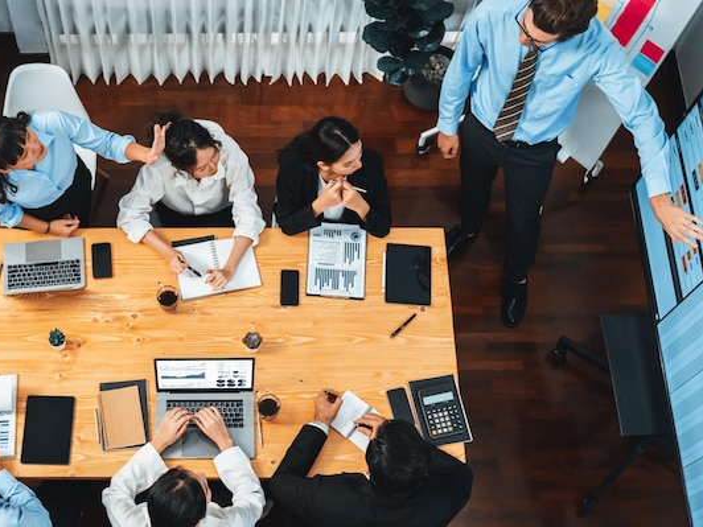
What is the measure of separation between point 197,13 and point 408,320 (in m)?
2.25

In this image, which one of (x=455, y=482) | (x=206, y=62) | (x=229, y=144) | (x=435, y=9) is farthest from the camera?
(x=206, y=62)

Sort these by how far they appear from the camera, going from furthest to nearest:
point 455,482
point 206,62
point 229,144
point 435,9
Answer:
point 206,62
point 435,9
point 229,144
point 455,482

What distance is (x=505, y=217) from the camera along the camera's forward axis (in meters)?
4.10

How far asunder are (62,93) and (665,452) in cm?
315

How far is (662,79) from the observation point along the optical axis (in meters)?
4.53

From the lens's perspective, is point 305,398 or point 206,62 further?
point 206,62

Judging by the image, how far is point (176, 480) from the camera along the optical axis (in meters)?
2.28

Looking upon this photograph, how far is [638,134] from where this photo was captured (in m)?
2.81

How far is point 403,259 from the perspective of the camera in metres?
2.89

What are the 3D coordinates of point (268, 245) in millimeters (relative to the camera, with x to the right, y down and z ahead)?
(-319, -71, 2908)

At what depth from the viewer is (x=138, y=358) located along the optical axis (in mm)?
2666

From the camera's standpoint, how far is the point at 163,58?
4256 mm

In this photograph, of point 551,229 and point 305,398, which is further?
point 551,229

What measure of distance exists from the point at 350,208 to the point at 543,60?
0.89m

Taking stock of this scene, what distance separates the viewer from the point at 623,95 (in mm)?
2809

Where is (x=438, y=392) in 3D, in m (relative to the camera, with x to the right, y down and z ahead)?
(0.30, 0.45, 2.66)

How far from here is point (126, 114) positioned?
13.9 ft

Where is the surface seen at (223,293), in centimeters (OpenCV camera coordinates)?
(-48, 11, 280)

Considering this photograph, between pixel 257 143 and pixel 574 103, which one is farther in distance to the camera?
pixel 257 143

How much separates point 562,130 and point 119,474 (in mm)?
2155

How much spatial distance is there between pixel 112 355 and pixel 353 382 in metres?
0.86

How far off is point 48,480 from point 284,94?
2519mm
